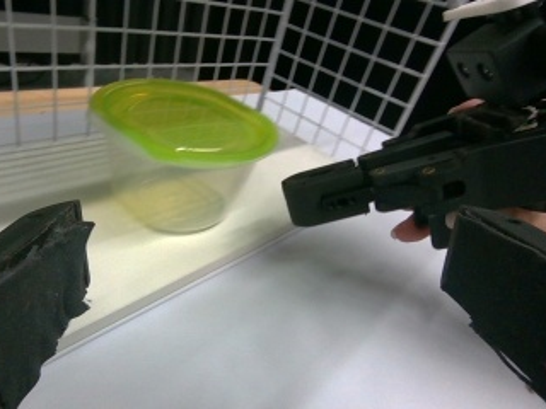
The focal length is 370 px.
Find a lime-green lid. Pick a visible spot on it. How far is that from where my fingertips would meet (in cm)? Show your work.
Where the fingertips would meet: pixel (262, 229), depth ≈ 11.4 cm
Lime-green lid: pixel (193, 128), depth ≈ 21.7 cm
Ahead = object depth − fingertip depth = 21.7 − 11.4 = 10.3 cm
Right of the fingertips ≈ -3.1 cm
Down from the fingertips ≈ -5.2 cm
Total distance = √(ahead² + right² + down²) = √(10.3² + (-3.1)² + (-5.2)²) = 11.9 cm
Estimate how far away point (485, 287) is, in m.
0.08
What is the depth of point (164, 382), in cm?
16.3
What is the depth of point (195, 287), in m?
0.21
